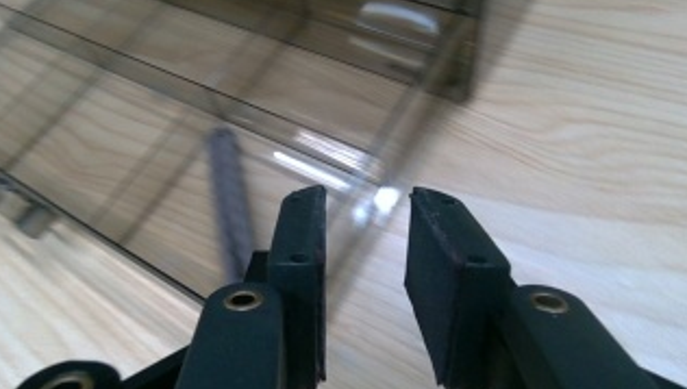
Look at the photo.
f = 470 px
**From this vantage point, how far off is point (685, 211)?**
14.9 centimetres.

**Is the thin dark rod more than 9.7 centimetres from where the picture was taken? It may not be in the frame, in which case answer 'unknown'.**
Yes.

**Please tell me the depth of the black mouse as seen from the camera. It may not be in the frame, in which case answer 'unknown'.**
unknown

